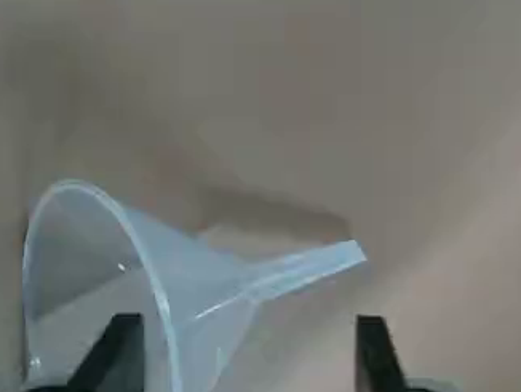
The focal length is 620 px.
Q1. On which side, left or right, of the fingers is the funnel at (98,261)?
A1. left

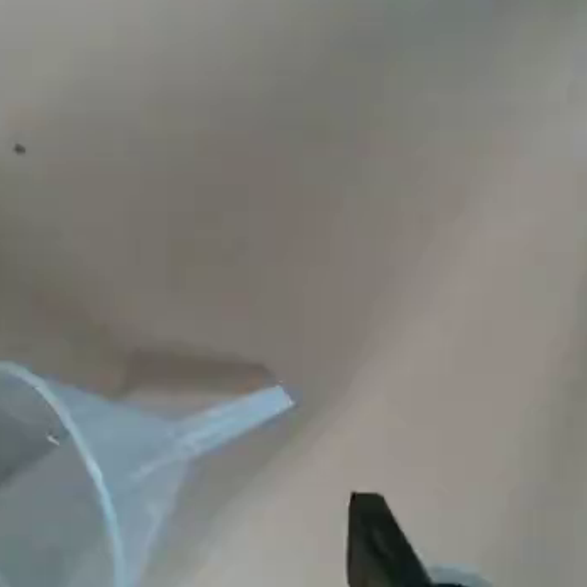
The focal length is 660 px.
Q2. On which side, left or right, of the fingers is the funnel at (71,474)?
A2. left

